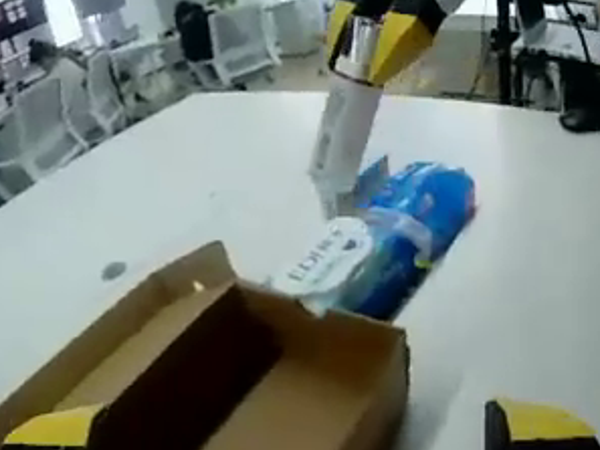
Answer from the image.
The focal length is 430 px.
I'd like the distance from the camera to the white-and-blue wipes pack at <336, 255>. [centimeters] Round it.
Maybe 40 centimetres.
From this vantage point, how far off is pixel <142, 356>, in centimeters? Round it.
40 centimetres, roughly.
Is pixel <209, 59> less than 100 centimetres from the camera? Answer yes or no.
No.
Report the depth value at pixel <261, 436>. [centimeters] Round it.
Its depth is about 32 centimetres.
